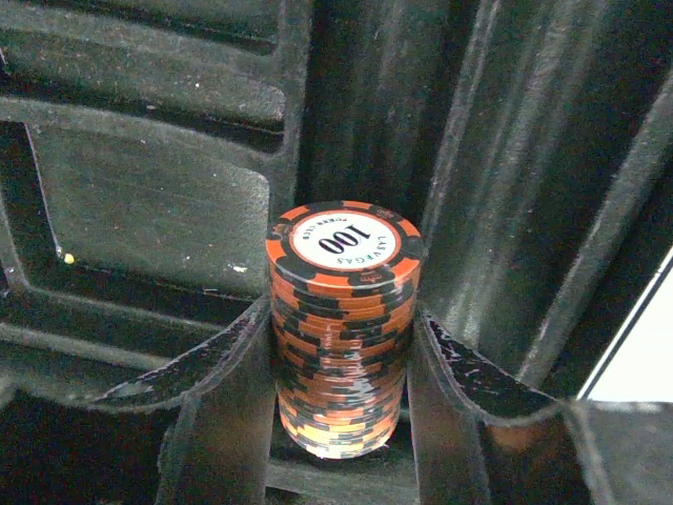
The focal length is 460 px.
Depth to the spot at pixel 32,336, please. Give it in centimeters. Approximately 17.6 cm.
Guess how far the spot at pixel 626,247 is from the lens. Give it in centimeters. Approximately 12.1 cm.
What distance separates the spot at pixel 398,105 from the camera (centimeters)? Approximately 13.8 cm.
Give me the depth of the spot at pixel 160,156. Give it in centimeters. Approximately 16.4 cm.
Estimate the camera's range to the spot at pixel 398,222. Give it in centimeters. Approximately 12.1 cm.
Could you estimate how far the spot at pixel 362,348 is from the camera (centimeters)? Approximately 11.0 cm.
